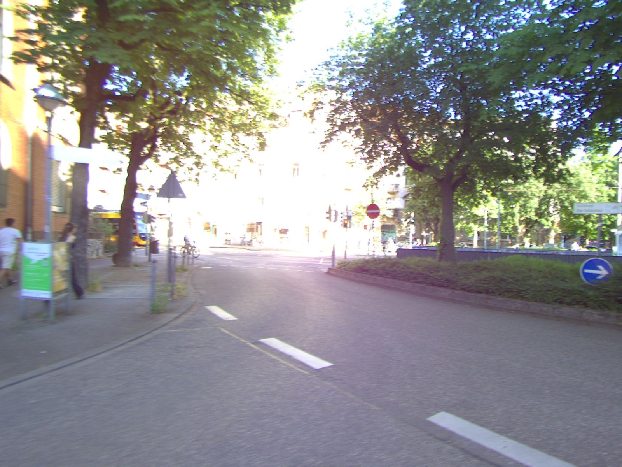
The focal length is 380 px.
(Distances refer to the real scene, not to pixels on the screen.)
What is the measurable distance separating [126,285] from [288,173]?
40204mm

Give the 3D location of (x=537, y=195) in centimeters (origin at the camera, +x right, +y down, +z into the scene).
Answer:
(2336, -375, 3890)

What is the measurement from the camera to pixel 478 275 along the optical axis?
1013 cm

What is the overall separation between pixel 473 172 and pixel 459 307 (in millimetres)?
8434

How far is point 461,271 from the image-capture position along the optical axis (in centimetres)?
1119

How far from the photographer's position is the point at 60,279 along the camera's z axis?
660cm

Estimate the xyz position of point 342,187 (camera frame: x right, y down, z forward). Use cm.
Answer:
(424, -586, 5128)

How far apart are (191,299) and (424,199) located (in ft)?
41.0

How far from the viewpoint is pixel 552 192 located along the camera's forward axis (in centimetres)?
3721

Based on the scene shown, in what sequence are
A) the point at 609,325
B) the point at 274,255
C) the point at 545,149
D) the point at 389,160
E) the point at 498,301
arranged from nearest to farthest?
the point at 609,325 → the point at 498,301 → the point at 545,149 → the point at 389,160 → the point at 274,255

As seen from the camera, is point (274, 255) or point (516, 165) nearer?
point (516, 165)

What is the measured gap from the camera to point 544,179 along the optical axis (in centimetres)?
1246

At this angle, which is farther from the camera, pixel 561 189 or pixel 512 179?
pixel 561 189

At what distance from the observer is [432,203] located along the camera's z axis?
15.6 metres

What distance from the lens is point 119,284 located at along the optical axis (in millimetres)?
10753

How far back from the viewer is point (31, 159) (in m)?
14.5

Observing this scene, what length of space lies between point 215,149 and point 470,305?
50.2ft

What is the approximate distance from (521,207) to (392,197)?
18535mm

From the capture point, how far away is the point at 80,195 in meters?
9.44

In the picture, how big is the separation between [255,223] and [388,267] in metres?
46.0

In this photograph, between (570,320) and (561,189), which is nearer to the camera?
(570,320)

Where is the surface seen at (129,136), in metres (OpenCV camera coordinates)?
(-7.37, -3.81, 15.83)

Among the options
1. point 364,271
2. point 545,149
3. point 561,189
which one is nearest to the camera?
point 545,149
